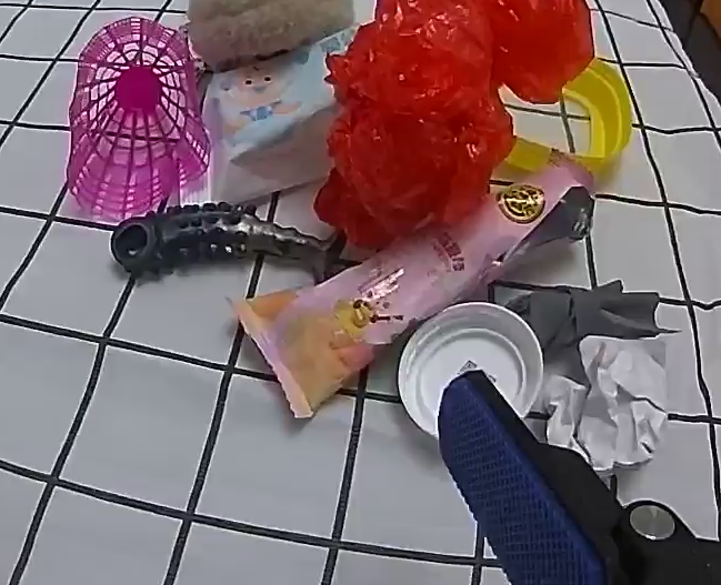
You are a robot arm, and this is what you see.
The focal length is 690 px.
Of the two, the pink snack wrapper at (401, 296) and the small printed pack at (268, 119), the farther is the small printed pack.
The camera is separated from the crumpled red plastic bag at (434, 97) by 6.4 inches.
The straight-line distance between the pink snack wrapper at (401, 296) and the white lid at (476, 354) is 1.1 inches.
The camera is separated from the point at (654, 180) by 10.4 inches.
